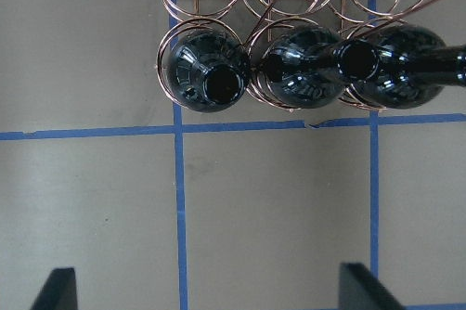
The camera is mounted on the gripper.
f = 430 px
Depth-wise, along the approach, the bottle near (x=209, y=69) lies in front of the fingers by five inches.
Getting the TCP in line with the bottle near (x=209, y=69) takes zero inches right and three inches up.
